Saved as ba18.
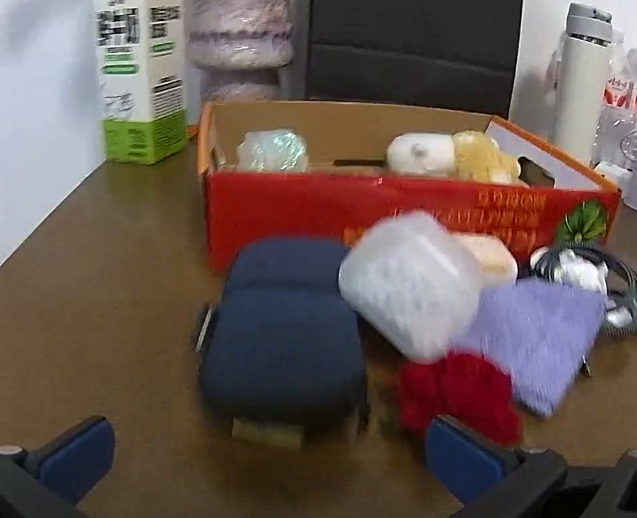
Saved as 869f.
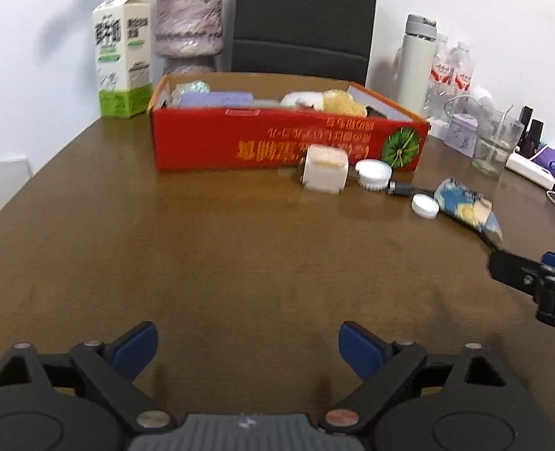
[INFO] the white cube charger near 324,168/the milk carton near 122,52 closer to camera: white cube charger
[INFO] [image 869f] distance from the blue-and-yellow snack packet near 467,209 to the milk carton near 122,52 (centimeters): 51
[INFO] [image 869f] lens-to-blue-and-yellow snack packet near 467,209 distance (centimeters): 30
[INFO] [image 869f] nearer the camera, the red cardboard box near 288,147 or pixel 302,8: red cardboard box near 288,147
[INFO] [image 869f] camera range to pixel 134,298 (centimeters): 18
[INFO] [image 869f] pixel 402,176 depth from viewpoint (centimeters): 38
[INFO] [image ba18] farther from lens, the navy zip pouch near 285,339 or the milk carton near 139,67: milk carton
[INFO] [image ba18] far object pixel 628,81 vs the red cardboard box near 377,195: pixel 628,81
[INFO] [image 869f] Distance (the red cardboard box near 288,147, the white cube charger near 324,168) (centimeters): 5
